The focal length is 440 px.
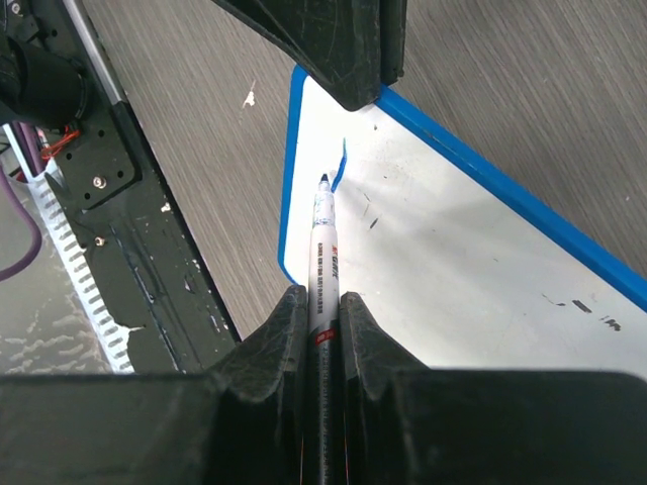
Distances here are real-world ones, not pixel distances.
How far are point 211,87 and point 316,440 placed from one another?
0.327 meters

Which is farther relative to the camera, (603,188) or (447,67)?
(447,67)

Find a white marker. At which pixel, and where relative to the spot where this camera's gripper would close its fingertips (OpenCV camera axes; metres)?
(324, 236), offset (-0.001, -0.022, 0.006)

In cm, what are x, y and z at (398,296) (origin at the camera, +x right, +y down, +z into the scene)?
(4.0, 2.9, 22.9)

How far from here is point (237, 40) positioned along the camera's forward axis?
35.4 cm

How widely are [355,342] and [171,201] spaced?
1.057 ft

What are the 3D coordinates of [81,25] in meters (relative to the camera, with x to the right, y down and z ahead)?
(-0.213, -0.191, 0.389)

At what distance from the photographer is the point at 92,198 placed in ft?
1.283

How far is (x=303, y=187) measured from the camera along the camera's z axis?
0.215 metres

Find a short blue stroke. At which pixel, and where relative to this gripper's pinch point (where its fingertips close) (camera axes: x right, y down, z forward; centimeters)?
(342, 167), offset (0.7, -5.1, 3.3)

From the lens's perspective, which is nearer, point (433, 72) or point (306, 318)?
point (306, 318)

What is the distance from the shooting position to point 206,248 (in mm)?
373

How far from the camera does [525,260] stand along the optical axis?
0.474 ft

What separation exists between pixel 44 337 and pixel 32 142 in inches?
7.35

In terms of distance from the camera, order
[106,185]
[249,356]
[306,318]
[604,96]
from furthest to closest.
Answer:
1. [106,185]
2. [604,96]
3. [306,318]
4. [249,356]

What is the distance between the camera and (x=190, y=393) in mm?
35

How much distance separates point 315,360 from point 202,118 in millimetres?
299

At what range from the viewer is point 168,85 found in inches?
14.73

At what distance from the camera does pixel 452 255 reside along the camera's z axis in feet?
0.562
